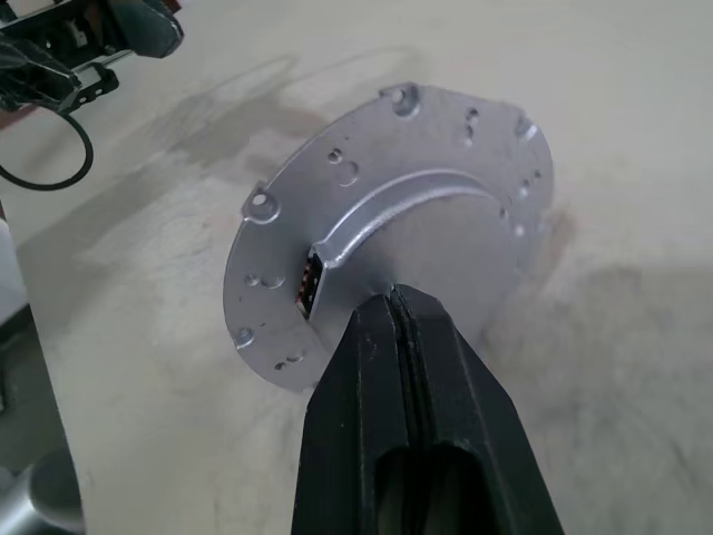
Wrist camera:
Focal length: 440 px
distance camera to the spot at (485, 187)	0.111 metres
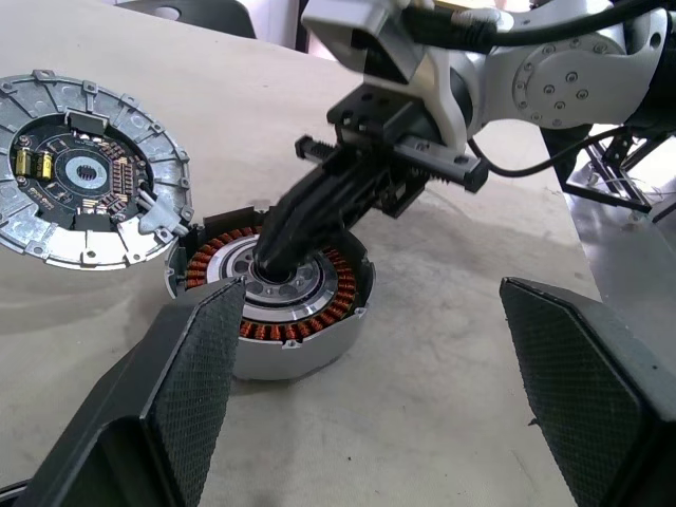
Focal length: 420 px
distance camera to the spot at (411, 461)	0.148 metres
